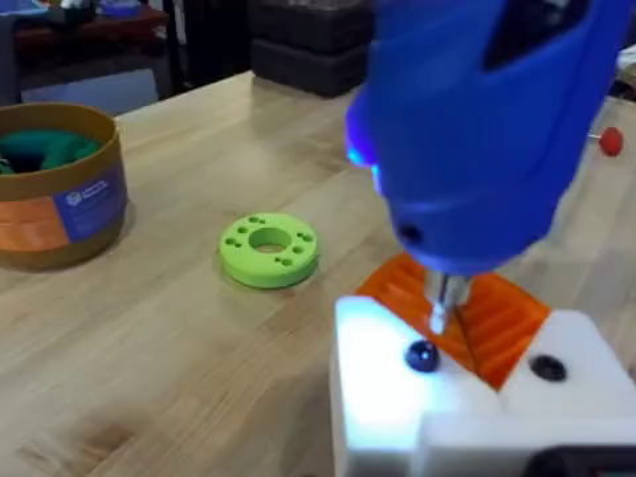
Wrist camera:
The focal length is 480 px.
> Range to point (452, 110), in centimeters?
Approximately 10.5 cm.
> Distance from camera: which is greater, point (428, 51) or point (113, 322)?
Point (113, 322).
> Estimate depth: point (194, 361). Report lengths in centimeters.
Approximately 34.5 cm.
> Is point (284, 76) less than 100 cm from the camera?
Yep.
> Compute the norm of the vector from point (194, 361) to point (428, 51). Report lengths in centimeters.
Approximately 29.5 cm.
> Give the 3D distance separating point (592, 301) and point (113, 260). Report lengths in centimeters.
Approximately 42.2 cm.
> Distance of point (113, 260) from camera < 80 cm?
Yep.
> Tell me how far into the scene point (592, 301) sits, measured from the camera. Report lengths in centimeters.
Approximately 42.2 cm.
